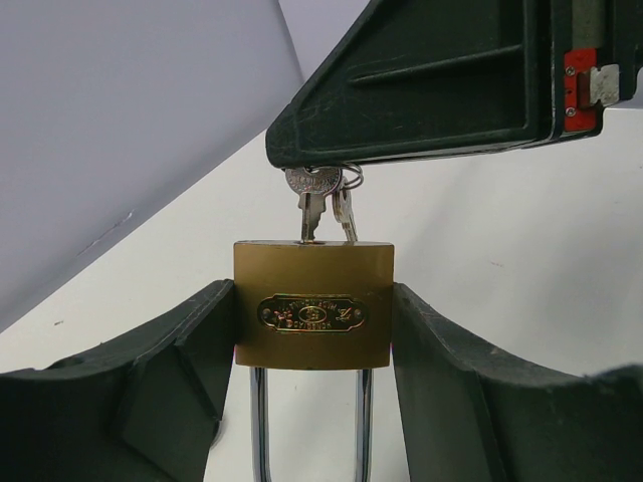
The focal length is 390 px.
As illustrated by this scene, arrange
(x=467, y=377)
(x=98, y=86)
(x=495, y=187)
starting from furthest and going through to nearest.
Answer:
(x=98, y=86), (x=495, y=187), (x=467, y=377)

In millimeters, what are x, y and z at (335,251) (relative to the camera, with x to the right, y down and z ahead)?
(3, 2, 135)

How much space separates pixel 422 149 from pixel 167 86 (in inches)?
24.15

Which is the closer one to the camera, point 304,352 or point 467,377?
point 467,377

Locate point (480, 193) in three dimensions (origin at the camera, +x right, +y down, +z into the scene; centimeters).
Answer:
(17.0, -5.7, 43.0)

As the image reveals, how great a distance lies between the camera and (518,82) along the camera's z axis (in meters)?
0.110

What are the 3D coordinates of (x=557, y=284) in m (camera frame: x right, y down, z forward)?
(0.190, 0.033, 0.321)

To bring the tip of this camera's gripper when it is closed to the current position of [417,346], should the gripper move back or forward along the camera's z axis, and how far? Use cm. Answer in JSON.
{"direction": "back", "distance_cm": 5.1}

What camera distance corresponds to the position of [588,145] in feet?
1.445

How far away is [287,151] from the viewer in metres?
0.126

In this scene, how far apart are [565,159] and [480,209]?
121mm

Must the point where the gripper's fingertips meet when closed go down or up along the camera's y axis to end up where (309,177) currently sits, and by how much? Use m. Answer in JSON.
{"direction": "up", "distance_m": 0.039}

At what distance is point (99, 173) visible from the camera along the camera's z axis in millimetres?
573

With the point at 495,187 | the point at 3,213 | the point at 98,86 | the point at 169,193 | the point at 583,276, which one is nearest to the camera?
the point at 583,276

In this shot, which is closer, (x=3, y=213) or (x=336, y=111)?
(x=336, y=111)

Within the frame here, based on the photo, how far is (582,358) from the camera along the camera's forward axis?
27.3 centimetres

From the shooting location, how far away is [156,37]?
0.584 metres

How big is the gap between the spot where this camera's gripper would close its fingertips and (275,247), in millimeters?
24

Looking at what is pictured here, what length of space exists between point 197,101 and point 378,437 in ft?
1.972

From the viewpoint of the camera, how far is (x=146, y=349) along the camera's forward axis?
0.081 meters

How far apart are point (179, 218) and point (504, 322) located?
45.4 cm

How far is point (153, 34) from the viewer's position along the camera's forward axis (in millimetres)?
580

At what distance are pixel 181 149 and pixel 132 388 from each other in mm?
661

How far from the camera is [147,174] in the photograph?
0.629 m

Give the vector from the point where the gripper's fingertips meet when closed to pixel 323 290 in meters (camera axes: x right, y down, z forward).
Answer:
(0.004, 0.000, -0.014)

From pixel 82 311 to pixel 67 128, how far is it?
0.251 m

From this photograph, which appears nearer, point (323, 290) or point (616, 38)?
point (616, 38)
